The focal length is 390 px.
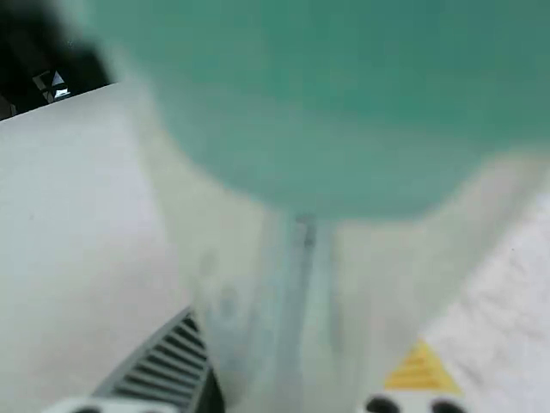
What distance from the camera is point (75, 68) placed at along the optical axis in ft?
1.738

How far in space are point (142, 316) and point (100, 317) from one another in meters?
0.026

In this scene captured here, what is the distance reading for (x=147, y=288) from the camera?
243 mm

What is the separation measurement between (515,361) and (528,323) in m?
0.024

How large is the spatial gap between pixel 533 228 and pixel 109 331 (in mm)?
259

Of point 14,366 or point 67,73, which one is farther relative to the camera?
point 67,73

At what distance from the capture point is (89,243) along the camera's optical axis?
270 millimetres

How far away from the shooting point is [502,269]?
0.711 feet

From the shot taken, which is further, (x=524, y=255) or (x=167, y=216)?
(x=167, y=216)

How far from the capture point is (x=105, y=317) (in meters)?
0.233

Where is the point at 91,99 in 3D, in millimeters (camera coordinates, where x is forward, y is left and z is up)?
(383, 179, 107)

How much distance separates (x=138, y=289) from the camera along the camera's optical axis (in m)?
0.243

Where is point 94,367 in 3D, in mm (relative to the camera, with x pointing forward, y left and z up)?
(214, 99, -88)

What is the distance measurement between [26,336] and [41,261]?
54 millimetres

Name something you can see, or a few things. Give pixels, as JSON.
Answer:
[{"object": "pouch", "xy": [326, 155]}]

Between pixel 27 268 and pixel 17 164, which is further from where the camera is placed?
pixel 17 164

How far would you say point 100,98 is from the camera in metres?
0.382

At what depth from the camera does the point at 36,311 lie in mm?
241
